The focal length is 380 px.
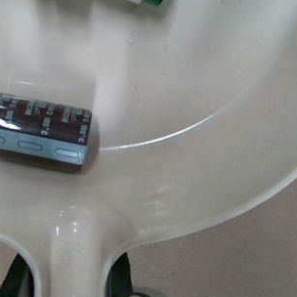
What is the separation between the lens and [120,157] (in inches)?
7.64

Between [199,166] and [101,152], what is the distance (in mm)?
50

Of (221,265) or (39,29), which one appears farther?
(221,265)

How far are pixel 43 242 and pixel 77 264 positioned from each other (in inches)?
0.67

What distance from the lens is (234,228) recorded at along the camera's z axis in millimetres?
221

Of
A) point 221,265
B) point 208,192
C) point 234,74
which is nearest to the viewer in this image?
point 208,192

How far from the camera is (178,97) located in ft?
0.63

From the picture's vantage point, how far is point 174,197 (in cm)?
17.3

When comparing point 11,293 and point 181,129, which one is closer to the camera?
point 11,293

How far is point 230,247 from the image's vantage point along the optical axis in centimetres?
22.6

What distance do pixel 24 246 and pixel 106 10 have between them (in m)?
0.11

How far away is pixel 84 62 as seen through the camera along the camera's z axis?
182 millimetres

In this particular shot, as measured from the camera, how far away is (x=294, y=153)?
15.9 centimetres

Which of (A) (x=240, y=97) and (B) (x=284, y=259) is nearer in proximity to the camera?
(A) (x=240, y=97)

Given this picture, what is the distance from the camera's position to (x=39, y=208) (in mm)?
160

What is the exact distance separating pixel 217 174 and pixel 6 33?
0.12m

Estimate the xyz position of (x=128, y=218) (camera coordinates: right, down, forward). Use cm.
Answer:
(-0.9, 3.1, 16.7)

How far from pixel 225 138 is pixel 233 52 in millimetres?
41

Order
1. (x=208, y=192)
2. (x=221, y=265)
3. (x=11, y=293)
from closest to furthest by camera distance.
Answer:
(x=11, y=293) → (x=208, y=192) → (x=221, y=265)

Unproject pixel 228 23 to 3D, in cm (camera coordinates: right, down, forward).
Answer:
(3.7, -5.9, 18.3)

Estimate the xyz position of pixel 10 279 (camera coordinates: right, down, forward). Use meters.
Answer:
(-0.049, 0.046, 0.130)

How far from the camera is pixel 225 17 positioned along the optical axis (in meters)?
0.18

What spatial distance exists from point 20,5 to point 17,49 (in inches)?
0.80
